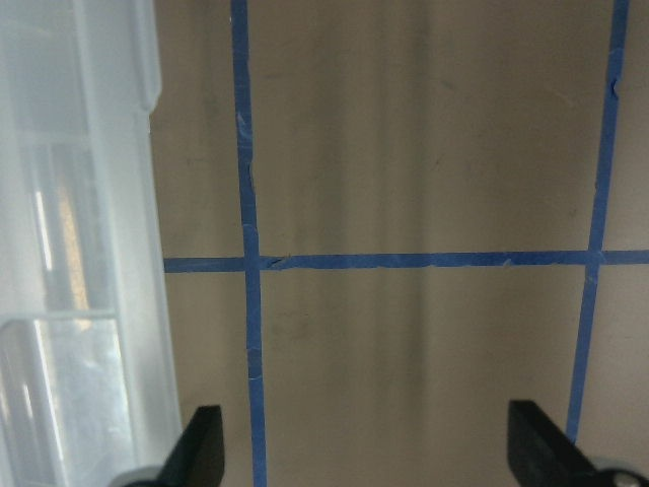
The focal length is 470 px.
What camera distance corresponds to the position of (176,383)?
0.333 meters

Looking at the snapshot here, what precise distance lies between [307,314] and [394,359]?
72 millimetres

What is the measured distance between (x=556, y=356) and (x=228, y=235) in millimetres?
251

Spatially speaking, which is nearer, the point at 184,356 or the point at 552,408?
the point at 184,356

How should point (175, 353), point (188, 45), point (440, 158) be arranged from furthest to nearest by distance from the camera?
1. point (175, 353)
2. point (440, 158)
3. point (188, 45)

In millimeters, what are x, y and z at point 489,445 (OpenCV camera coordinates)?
(124, 154, 359)

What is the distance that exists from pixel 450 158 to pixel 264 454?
0.251m

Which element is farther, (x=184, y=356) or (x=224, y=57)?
(x=184, y=356)

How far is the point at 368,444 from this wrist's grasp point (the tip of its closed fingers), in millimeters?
216

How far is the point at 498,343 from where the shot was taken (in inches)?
13.39

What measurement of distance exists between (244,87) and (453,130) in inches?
5.32

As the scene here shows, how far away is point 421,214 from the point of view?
0.316m

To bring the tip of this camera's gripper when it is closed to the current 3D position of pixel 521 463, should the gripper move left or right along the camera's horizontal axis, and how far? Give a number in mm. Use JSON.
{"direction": "right", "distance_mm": 43}

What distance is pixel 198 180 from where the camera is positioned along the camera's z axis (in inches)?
11.93

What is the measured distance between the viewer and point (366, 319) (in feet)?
1.085

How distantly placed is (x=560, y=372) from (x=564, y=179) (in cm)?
14.3

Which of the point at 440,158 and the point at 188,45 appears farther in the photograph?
the point at 440,158

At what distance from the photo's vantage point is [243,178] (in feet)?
0.998

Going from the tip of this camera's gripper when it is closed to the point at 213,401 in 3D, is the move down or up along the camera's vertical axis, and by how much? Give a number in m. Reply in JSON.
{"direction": "down", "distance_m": 0.056}

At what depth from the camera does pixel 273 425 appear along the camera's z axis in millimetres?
346

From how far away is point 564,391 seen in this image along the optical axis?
1.154 feet

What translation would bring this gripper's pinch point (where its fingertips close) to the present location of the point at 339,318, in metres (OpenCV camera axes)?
(-0.003, -0.006, 0.169)

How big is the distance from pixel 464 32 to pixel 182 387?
0.989 feet

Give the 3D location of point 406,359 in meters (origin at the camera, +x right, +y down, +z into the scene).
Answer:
(0.057, 0.083, 0.339)

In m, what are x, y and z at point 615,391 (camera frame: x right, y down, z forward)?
(0.217, 0.111, 0.354)

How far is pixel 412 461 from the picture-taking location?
0.359 m

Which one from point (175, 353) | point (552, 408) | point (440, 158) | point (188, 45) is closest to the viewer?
point (188, 45)
